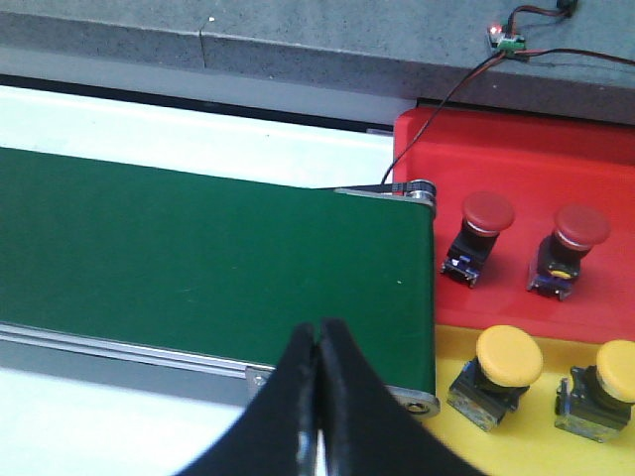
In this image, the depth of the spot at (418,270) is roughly 0.33 m.
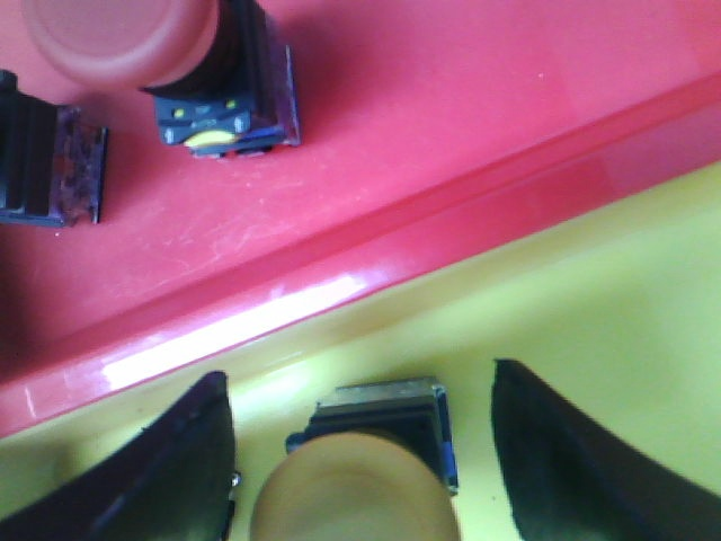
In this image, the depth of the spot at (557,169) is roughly 0.14 m.
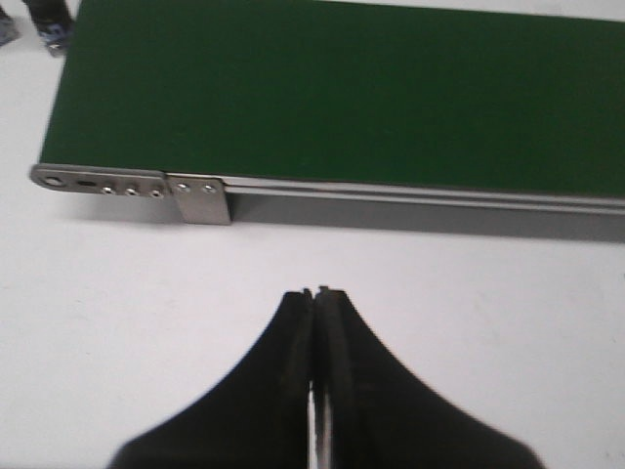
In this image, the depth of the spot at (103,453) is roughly 0.29 m.
